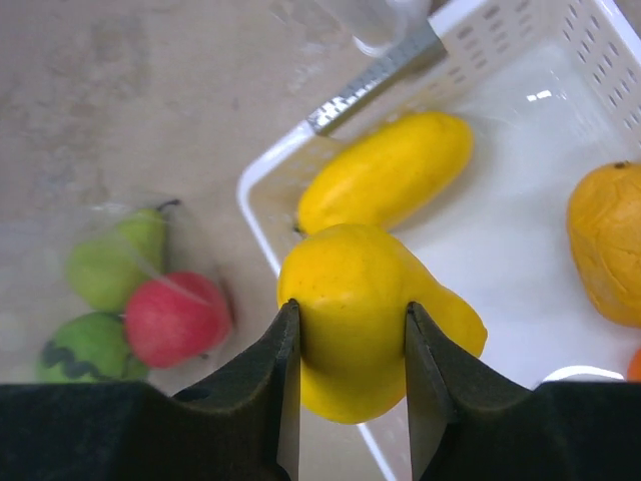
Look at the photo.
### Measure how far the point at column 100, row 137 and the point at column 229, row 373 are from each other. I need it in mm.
about 421mm

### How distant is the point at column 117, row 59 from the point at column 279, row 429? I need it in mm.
about 432mm

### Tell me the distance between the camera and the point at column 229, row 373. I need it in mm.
about 90mm

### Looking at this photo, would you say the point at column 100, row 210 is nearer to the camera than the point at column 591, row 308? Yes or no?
no

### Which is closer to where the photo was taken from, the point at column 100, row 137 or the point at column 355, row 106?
the point at column 355, row 106

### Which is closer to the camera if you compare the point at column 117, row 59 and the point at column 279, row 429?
the point at column 279, row 429

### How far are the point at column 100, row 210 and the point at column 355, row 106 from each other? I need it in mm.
about 324mm

